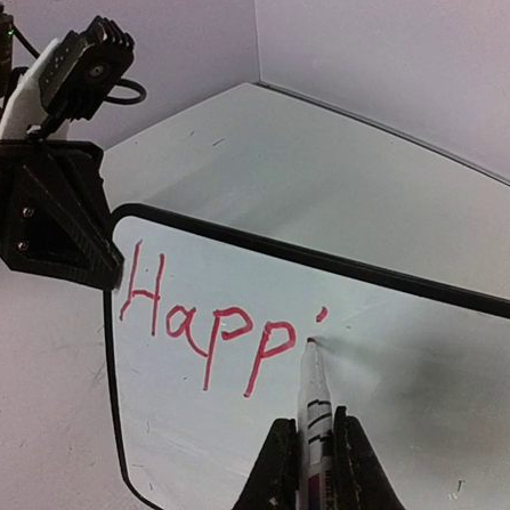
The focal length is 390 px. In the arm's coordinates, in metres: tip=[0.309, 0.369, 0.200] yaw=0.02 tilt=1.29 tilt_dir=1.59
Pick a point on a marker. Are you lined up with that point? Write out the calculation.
Marker: pixel (314, 396)
Spot straight below the gripper: below the image
Gap right in the image ≈ -0.002 m
Gap up in the image ≈ 0.014 m
Image right, in the arm's axes = (cos(yaw), sin(yaw)) = (cos(0.02), sin(0.02)) = (1.000, 0.020)
Image up, in the arm's axes = (-sin(yaw), cos(yaw)) = (-0.020, 1.000)
Move = gap right × image right + gap up × image up = -0.002 × (1.000, 0.020) + 0.014 × (-0.020, 1.000) = (-0.002, 0.014) m
Target = tip + move = (0.309, 0.369) + (-0.002, 0.014) = (0.307, 0.383) m
Length of the move = √((-0.002)² + 0.014²) = 0.014 m
Lined up (within 0.02 m)? 0.014 < 0.02, so yes
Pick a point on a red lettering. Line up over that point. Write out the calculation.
Red lettering: pixel (210, 337)
Spot straight below the gripper: below the image
Gap right in the image ≈ -0.047 m
Gap up in the image ≈ 0.058 m
Image right, in the arm's axes = (cos(yaw), sin(yaw)) = (cos(0.02), sin(0.02)) = (1.000, 0.020)
Image up, in the arm's axes = (-sin(yaw), cos(yaw)) = (-0.020, 1.000)
Move = gap right × image right + gap up × image up = -0.047 × (1.000, 0.020) + 0.058 × (-0.020, 1.000) = (-0.048, 0.057) m
Target = tip + move = (0.309, 0.369) + (-0.048, 0.057) = (0.261, 0.426) m
Length of the move = √((-0.048)² + 0.057²) = 0.075 m
Already lined up (within 0.02 m)? 0.075 ≥ 0.02, so no
